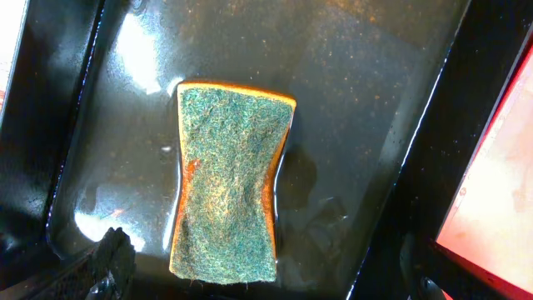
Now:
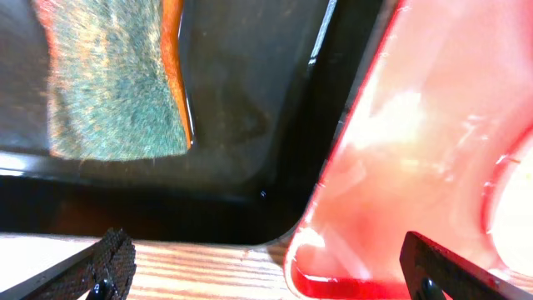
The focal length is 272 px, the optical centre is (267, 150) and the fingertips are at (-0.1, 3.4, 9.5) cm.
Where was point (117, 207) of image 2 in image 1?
out of view
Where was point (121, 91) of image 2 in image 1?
[231, 230]
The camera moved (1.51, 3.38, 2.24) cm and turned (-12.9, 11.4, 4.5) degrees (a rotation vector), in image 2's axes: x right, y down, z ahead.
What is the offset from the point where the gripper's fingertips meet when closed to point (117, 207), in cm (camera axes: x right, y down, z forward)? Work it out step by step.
Same point in image 1: out of view, so can't triangulate
Depth ≈ 13.8 cm
Right of the camera = (x − centre x) × depth ÷ focal length = (117 − 267) × 13.8 ÷ 272 = -7.6 cm
Down from the camera = (y − centre y) × depth ÷ focal length = (207 − 150) × 13.8 ÷ 272 = 2.9 cm
Offset = (right, down, depth) − fingertips = (-7.6, 2.9, 13.8) − (-0.1, 3.4, 9.5) = (-7.5, -0.5, 4.3) cm
Between the fingers? no
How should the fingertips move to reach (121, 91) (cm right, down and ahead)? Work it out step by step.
Same point in image 1: (231, 230)
Lens distortion: small
Corrected for the turn = (231, 230) rotated by (12.9, -11.4, -4.5) degrees = (180, 173)
Shift in y = 173 − 91 = 82 px
Pixels from centre = 173 − 150 = 23 px
Depth = (focal length × move down − pixels from centre × move ahead) ÷ shift = (272 × 3.38 − 23 × 2.24) ÷ 82 = (919.36 − 51.52) ÷ 82 = 867.84 ÷ 82 = 10.6 cm
Right of the camera = (x − centre x) × depth ÷ focal length = (121 − 267) × 10.6 ÷ 272 = -5.7 cm
Down from the camera = (y − centre y) × depth ÷ focal length = (91 − 150) × 10.6 ÷ 272 = -2.3 cm
Offset = (right, down, depth) − fingertips = (-5.7, -2.3, 10.6) − (-0.1, 3.4, 9.5) = (-5.6, -5.7, 1.1) cm
Between the fingers? no
